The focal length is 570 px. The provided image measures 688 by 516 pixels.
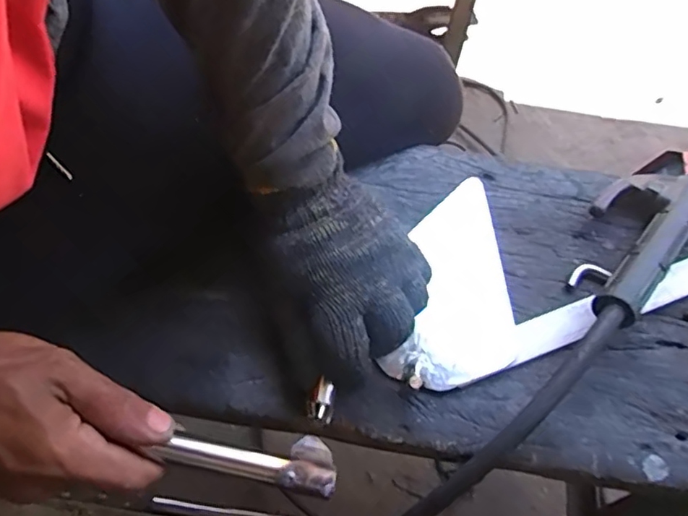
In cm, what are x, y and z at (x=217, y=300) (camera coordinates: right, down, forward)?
(-9.0, 3.0, 40.5)

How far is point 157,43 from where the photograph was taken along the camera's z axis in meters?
0.390

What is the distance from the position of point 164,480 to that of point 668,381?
1.923 ft

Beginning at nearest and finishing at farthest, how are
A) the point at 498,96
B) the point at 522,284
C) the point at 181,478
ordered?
the point at 522,284 < the point at 181,478 < the point at 498,96

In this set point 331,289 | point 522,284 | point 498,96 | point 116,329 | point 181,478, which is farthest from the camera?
point 498,96

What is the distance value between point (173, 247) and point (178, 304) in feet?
0.133

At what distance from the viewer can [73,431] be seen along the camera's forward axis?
0.902ft

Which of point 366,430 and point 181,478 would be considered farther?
point 181,478

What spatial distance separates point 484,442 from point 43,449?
10.41 inches

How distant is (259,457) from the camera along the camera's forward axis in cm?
31.4

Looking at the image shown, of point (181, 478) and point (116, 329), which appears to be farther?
point (181, 478)

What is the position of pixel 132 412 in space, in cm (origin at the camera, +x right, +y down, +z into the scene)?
(-11.1, 8.1, 29.7)

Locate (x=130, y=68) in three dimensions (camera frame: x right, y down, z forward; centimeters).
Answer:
(-14.5, -12.9, 38.5)

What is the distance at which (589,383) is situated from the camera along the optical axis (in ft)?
1.320

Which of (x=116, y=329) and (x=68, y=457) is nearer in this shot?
(x=68, y=457)

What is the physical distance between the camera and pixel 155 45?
39.0 cm

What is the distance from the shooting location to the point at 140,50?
388 millimetres

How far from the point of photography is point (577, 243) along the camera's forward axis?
1.498ft

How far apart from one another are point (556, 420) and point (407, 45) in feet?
1.051

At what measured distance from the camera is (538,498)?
0.740 metres

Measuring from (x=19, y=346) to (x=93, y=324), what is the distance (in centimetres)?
9.6

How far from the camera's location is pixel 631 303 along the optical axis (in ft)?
1.248

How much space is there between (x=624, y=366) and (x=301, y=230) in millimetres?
248
